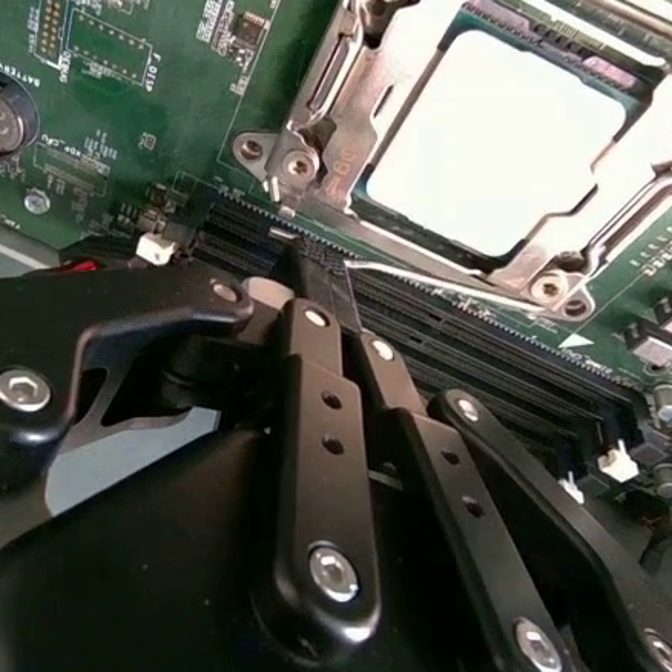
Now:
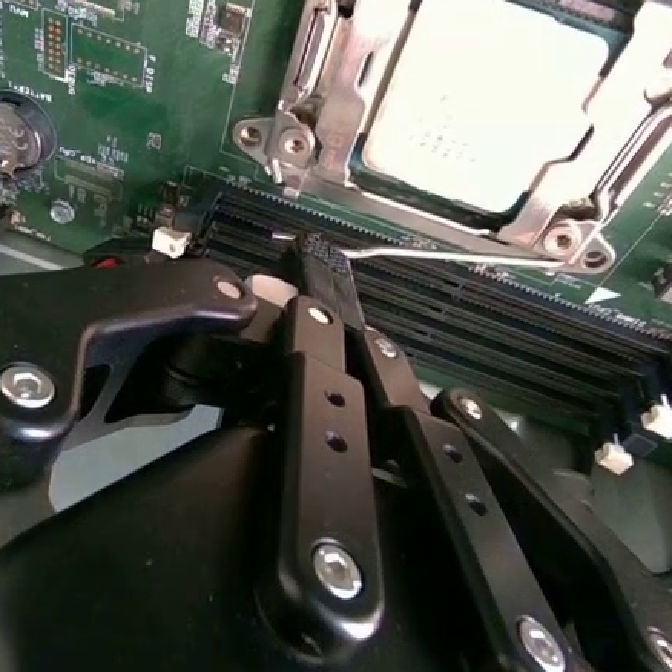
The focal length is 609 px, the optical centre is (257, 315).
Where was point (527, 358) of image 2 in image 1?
[495, 392]
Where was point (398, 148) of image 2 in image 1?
[402, 182]
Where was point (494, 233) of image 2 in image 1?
[485, 275]
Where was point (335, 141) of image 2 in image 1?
[341, 168]
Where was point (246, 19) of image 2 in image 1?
[263, 31]
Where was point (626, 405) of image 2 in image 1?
[584, 446]
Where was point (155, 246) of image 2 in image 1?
[140, 252]
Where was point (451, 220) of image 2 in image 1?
[444, 257]
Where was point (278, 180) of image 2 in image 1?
[275, 198]
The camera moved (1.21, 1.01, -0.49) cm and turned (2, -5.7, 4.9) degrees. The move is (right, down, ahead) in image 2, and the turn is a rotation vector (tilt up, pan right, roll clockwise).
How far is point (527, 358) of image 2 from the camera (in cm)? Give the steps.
In image 1: (495, 392)
Lens distortion: small
With the camera's turn undone = (495, 392) rotated by (-2, 5.7, -4.9) degrees = (576, 393)
Parallax in x = 576 - 527 = 49 px
Pixels from centre = 576 - 257 = 319 px
Depth = (focal length * move right - pixels from centre * move ahead) / parallax = (609 * 1.21 - 319 * (-0.49)) / 49 = (736.89 - (-156.31)) / 49 = 893.2 / 49 = 18.2 cm
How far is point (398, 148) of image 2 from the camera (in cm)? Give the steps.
In image 1: (402, 182)
Lens distortion: small
With the camera's turn undone = (402, 182) rotated by (-2, 5.7, -4.9) degrees = (455, 186)
Parallax in x = 455 - 398 = 57 px
Pixels from centre = 455 - 257 = 198 px
Depth = (focal length * move right - pixels from centre * move ahead) / parallax = (609 * 1.21 - 198 * (-0.49)) / 57 = (736.89 - (-97.02)) / 57 = 833.91 / 57 = 14.6 cm
